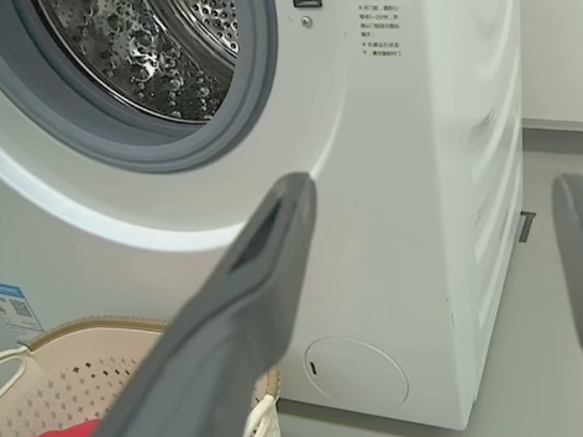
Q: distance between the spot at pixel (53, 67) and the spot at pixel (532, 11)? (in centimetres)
Best guess: 70.3cm.
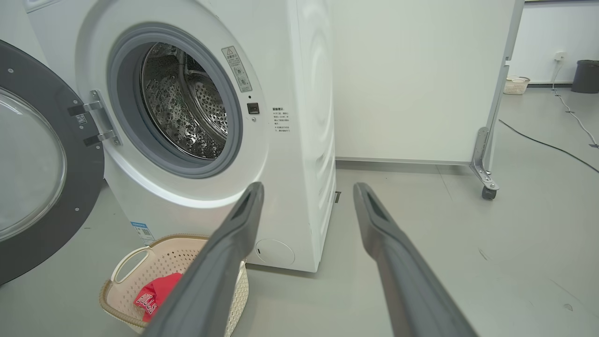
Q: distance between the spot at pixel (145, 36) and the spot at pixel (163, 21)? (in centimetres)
Best guess: 5.4cm.
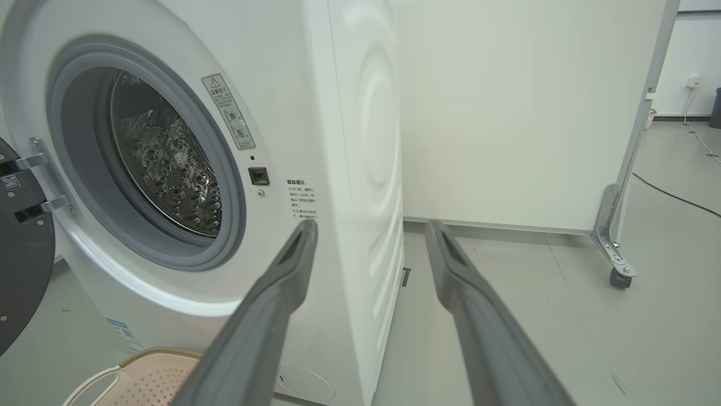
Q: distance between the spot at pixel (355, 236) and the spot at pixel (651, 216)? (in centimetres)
Best guess: 125.4cm.
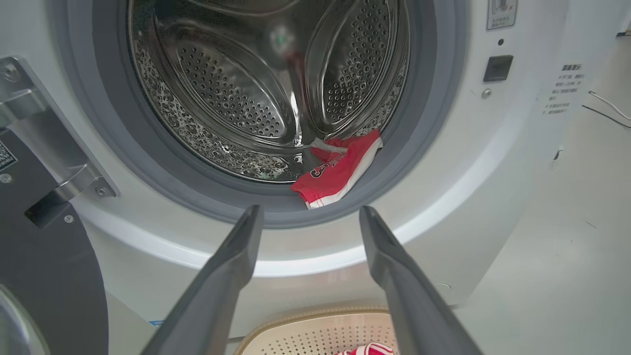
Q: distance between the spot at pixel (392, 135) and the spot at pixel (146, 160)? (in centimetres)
Best guess: 23.2cm.
